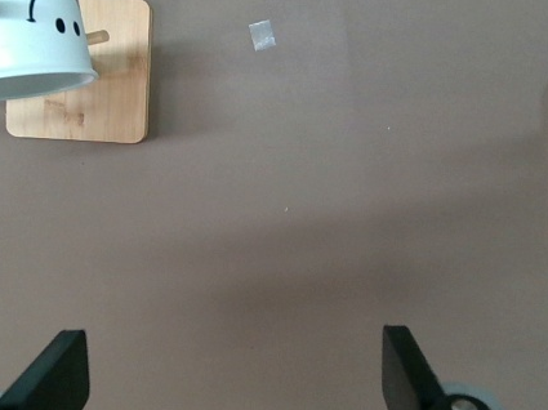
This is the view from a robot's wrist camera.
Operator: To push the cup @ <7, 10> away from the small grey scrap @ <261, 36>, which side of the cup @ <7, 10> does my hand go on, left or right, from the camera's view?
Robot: Right.
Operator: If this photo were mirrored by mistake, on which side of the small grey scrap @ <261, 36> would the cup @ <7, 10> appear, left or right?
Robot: Right.
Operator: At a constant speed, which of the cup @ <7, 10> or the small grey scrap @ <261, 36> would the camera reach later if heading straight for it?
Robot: The small grey scrap.
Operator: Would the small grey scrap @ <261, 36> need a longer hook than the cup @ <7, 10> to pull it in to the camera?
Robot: Yes.
